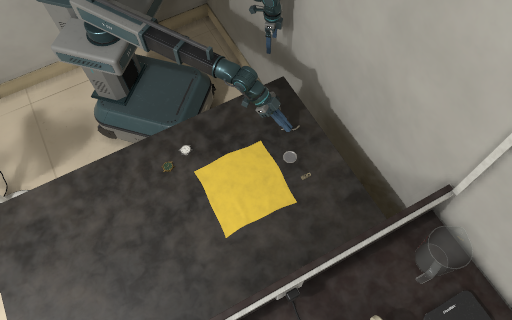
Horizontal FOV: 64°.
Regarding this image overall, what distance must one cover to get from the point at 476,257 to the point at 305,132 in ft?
2.194

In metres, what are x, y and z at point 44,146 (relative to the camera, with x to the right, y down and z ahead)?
(-1.208, -0.077, 2.337)

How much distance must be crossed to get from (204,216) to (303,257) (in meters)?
0.343

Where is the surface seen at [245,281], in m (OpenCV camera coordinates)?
(-0.032, 0.367, 1.237)

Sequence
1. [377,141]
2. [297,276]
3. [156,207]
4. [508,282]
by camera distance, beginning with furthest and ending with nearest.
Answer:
1. [377,141]
2. [156,207]
3. [508,282]
4. [297,276]

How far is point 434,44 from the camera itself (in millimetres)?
998

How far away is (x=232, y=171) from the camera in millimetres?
1405

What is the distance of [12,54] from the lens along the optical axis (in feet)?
7.588

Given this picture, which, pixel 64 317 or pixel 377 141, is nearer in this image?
pixel 64 317

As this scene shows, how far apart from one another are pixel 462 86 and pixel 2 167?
7.609 feet

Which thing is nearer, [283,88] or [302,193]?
[302,193]

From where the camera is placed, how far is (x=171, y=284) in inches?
48.73

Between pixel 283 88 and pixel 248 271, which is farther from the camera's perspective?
pixel 283 88

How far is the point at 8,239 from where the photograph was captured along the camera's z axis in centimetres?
131.3

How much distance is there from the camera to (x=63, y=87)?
2.527 m

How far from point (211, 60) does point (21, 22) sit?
4.804 ft

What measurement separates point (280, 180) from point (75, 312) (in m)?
0.745

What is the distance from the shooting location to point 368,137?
4.960 ft

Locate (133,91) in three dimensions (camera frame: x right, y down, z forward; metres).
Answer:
(-0.651, -0.364, 2.177)

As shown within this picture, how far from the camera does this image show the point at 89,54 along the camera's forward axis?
60.29 inches

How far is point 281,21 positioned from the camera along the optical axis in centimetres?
157.9

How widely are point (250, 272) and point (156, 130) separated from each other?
1.107m

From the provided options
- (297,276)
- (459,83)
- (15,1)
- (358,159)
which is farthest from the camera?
(15,1)
